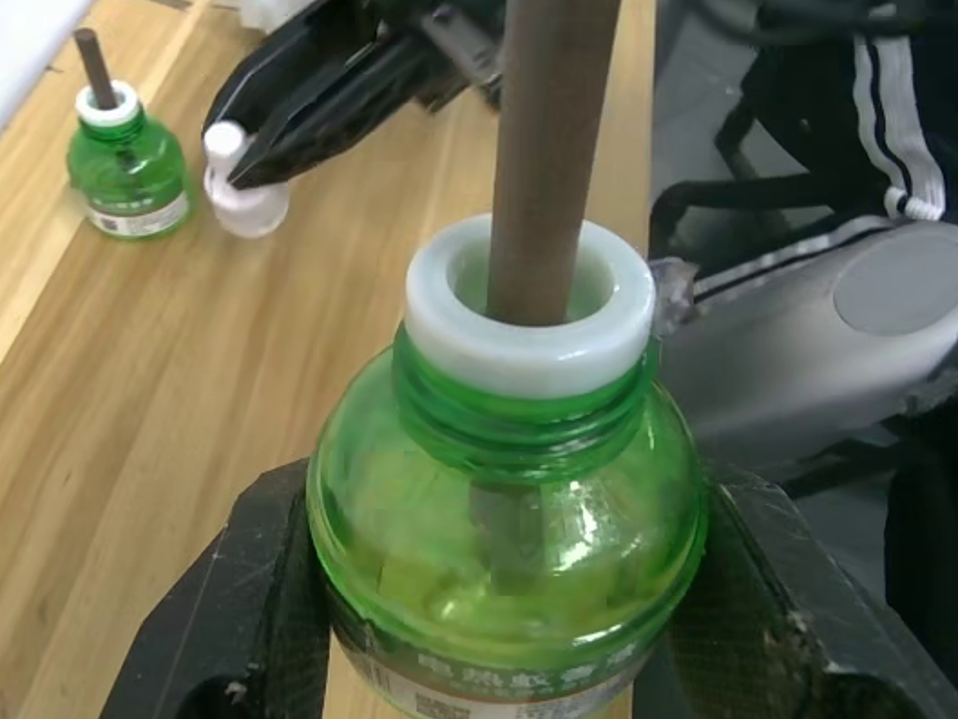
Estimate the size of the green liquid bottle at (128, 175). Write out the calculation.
Real span ≈ 5.2 cm
Opposite edges: (115, 107), (140, 235)
Span in pixels = sqrt((140 - 115)^2 + (235 - 107)^2) = 130 px
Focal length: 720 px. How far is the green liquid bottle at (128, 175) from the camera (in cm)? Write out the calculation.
Depth = focal length * real span / span in pixels = 720 * 5.2 / 130 = 28.8 cm
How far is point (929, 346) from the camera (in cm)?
32.1
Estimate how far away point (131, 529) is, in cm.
24.3
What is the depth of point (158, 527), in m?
0.24
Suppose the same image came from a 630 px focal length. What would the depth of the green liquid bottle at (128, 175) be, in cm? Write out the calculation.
Depth = focal length * real span / span in pixels = 630 * 5.2 / 130 = 25.2 cm
